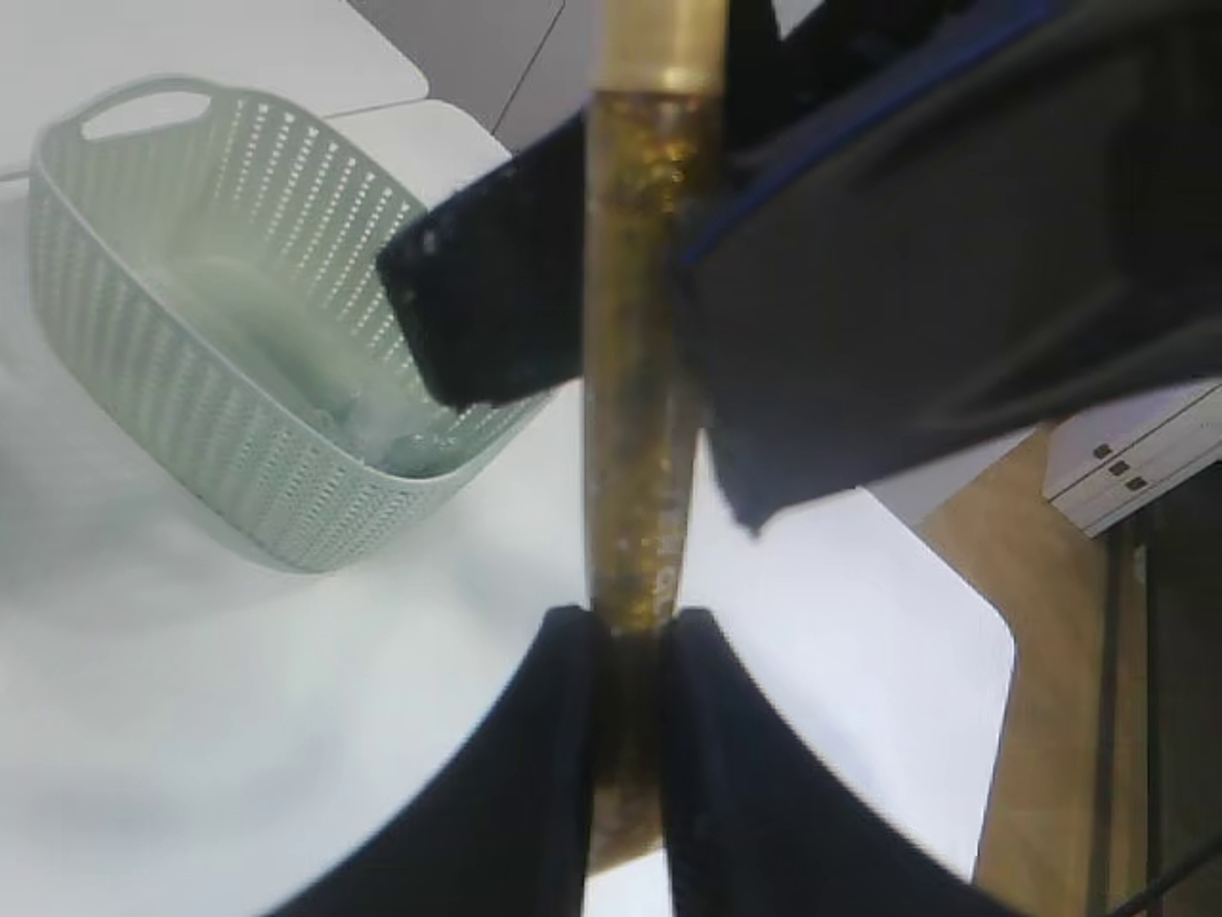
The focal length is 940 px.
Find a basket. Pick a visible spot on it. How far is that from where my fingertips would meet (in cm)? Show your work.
Where the fingertips would meet: pixel (630, 675), depth ~ 12.0 cm
Basket: pixel (205, 247), depth ~ 48.7 cm
Forward = object depth - fingertip depth = 48.7 - 12.0 = 36.7 cm
Right of the fingertips ~ -21.2 cm
Down from the fingertips ~ -12.4 cm
Straight-line distance = sqrt(forward**2 + right**2 + down**2) = sqrt(36.7**2 + (-21.2)**2 + (-12.4)**2) = 44.2 cm
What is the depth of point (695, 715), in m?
0.091
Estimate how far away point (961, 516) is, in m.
2.262
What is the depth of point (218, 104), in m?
0.440
